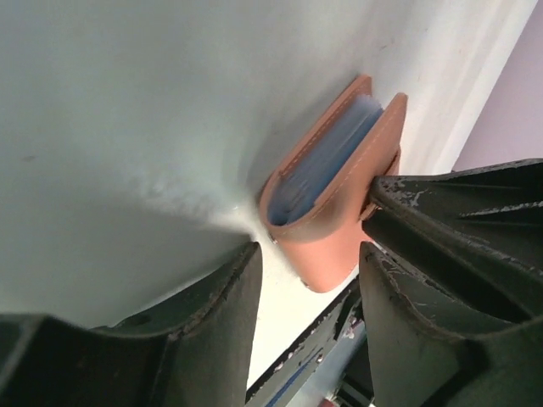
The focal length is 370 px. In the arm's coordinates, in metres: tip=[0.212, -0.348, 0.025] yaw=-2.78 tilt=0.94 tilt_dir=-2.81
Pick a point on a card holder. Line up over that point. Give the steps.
Card holder: pixel (314, 208)
Spot straight below the gripper: (308, 248)
Error right in the image ≈ 0.001 m
Error up in the image ≈ 0.026 m
Image right, in the arm's axes = (cos(yaw), sin(yaw)) = (cos(-2.78), sin(-2.78)) = (-0.935, -0.354)
Image up, in the arm's axes = (-sin(yaw), cos(yaw)) = (0.354, -0.935)
Move = error right × image right + error up × image up = 0.001 × (-0.935, -0.354) + 0.026 × (0.354, -0.935) = (0.008, -0.025) m
New position = tip + move = (0.212, -0.348) + (0.008, -0.025) = (0.220, -0.373) m
Length of the move = √(0.008² + (-0.025)²) = 0.026 m
Lined up before the move (within 0.02 m)? 0.026 ≥ 0.02, so no
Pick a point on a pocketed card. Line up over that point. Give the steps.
Pocketed card: pixel (301, 186)
Spot straight below the gripper: (308, 248)
Error right in the image ≈ 0.006 m
Error up in the image ≈ 0.027 m
Image right, in the arm's axes = (cos(yaw), sin(yaw)) = (cos(-2.78), sin(-2.78)) = (-0.935, -0.354)
Image up, in the arm's axes = (-sin(yaw), cos(yaw)) = (0.354, -0.935)
Move = error right × image right + error up × image up = 0.006 × (-0.935, -0.354) + 0.027 × (0.354, -0.935) = (0.004, -0.027) m
New position = tip + move = (0.212, -0.348) + (0.004, -0.027) = (0.216, -0.375) m
Length of the move = √(0.004² + (-0.027)²) = 0.027 m
Lined up before the move (within 0.02 m)? 0.027 ≥ 0.02, so no
